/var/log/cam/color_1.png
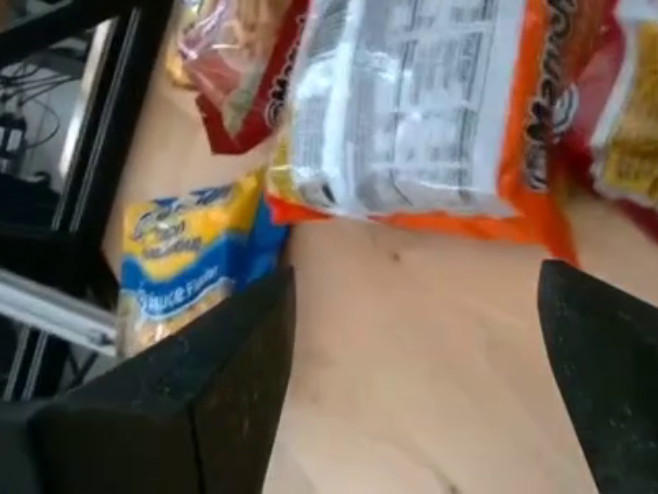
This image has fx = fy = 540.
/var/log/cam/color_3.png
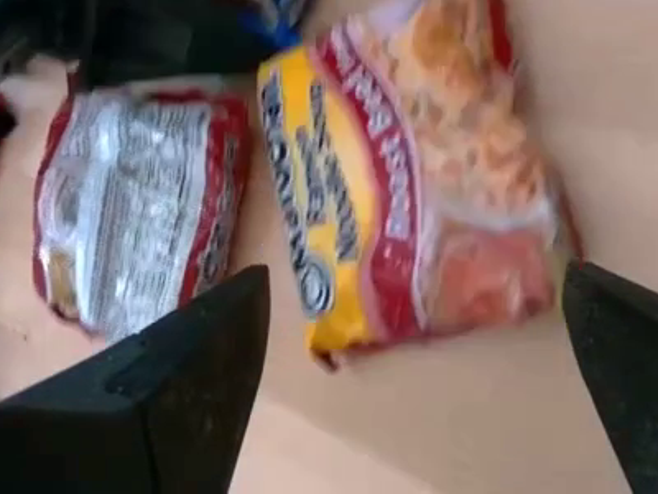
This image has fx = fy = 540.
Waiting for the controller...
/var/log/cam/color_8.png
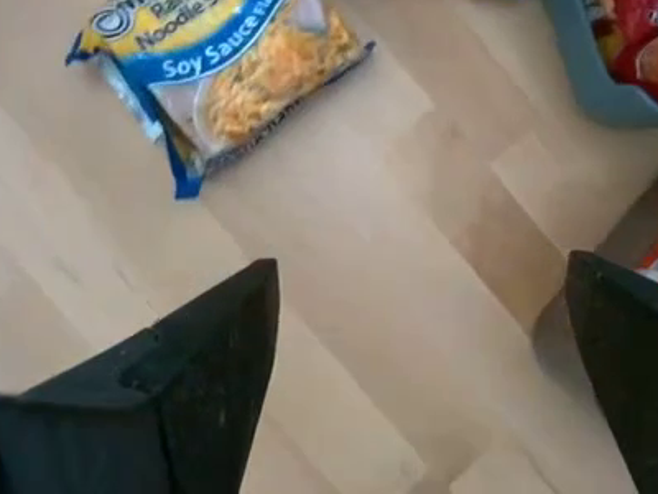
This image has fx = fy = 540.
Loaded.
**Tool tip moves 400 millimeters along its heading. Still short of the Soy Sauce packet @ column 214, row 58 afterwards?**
No.

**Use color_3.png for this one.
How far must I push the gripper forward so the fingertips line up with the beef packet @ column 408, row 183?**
63 millimeters.

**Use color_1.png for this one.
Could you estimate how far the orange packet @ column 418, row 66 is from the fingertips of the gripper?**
69 millimeters.

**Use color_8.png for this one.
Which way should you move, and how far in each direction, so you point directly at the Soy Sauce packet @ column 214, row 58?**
90 millimeters to the left, then 27 millimeters up.

